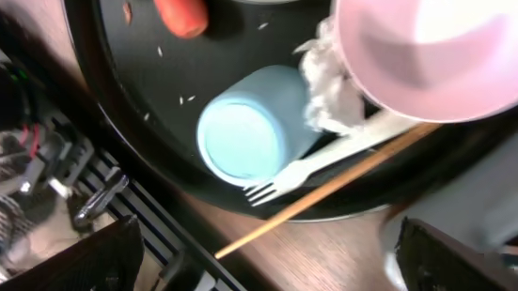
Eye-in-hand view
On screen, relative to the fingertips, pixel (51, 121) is higher.
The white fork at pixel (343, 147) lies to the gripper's right.
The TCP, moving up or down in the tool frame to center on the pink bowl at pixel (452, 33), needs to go 4.1 centimetres up.
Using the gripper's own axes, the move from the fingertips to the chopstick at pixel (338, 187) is 5.4 centimetres right, 7.9 centimetres down and 12.9 centimetres forward.
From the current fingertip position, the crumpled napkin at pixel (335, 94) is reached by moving 3.7 centimetres right, 1.0 centimetres up and 9.9 centimetres forward.
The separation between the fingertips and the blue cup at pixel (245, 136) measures 7.8 centimetres.
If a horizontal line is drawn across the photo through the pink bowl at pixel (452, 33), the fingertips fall below it.
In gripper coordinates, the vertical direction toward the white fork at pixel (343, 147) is down.
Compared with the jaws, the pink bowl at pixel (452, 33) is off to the right.
